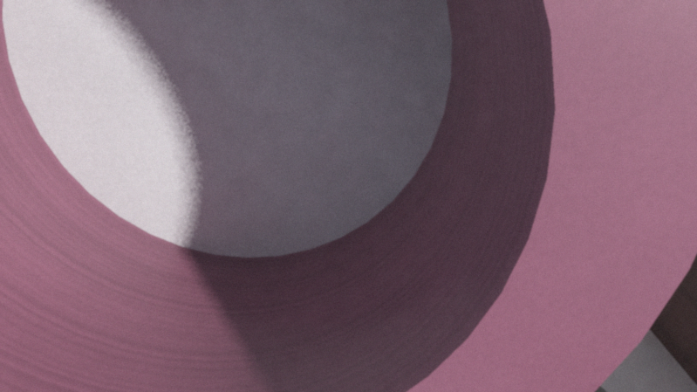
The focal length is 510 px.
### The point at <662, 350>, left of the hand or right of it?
right

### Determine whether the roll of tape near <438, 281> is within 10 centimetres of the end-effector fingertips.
yes

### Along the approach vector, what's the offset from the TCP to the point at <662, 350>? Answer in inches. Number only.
11.0

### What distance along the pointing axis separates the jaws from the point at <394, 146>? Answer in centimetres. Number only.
0.6

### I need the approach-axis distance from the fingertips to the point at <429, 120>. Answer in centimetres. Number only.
0.6

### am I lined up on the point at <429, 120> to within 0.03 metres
no

